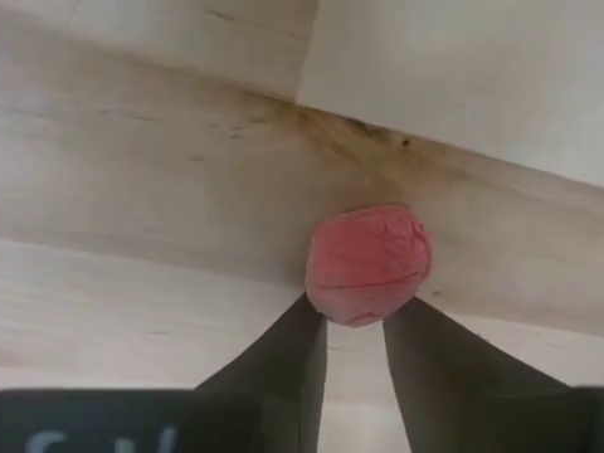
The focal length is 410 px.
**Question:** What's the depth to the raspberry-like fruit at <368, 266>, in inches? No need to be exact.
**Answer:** About 3 inches.

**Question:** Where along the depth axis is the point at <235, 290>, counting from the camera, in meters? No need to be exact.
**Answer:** About 0.10 meters.

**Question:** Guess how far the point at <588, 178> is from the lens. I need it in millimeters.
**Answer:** About 87 millimeters.

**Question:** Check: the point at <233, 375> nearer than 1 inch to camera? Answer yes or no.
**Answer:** No.

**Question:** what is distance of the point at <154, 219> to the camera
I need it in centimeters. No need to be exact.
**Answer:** About 9 centimeters.

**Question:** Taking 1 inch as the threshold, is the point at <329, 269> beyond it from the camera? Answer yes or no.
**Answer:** Yes.

